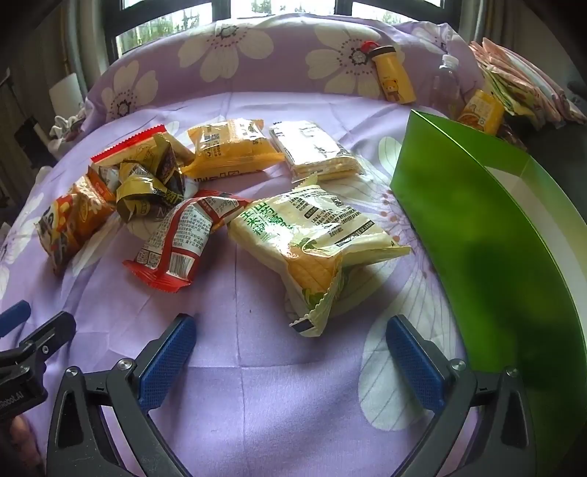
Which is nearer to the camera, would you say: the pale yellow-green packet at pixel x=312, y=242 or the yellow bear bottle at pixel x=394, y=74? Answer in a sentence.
In this photo, of the pale yellow-green packet at pixel x=312, y=242 and the yellow bear bottle at pixel x=394, y=74, the one closer to the camera is the pale yellow-green packet.
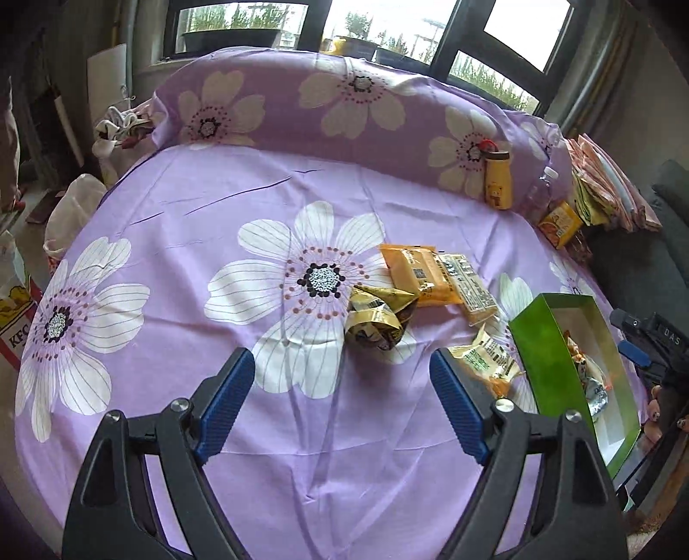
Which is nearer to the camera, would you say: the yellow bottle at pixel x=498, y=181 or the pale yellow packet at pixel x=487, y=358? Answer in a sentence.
In this photo, of the yellow bottle at pixel x=498, y=181 and the pale yellow packet at pixel x=487, y=358, the one closer to the camera is the pale yellow packet.
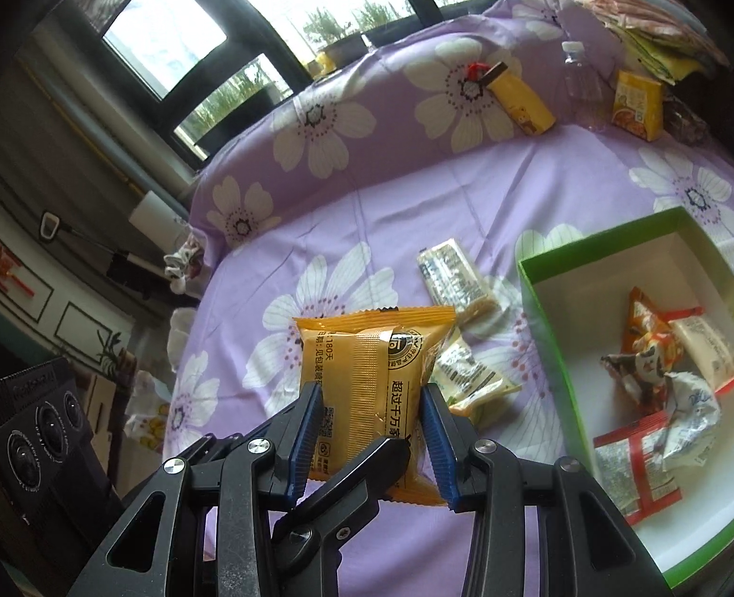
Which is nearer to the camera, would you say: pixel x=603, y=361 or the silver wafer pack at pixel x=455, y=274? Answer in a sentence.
In this photo, of pixel x=603, y=361 and the silver wafer pack at pixel x=455, y=274, the one closer to the camera is pixel x=603, y=361.
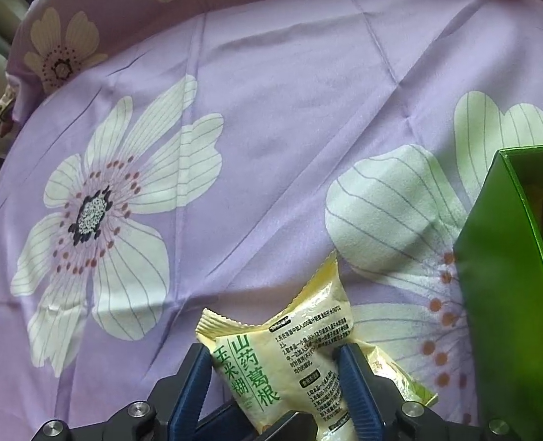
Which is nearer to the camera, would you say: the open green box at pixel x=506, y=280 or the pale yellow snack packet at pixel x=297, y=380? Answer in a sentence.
In this photo, of the open green box at pixel x=506, y=280 and the pale yellow snack packet at pixel x=297, y=380, the one closer to the camera is the open green box.
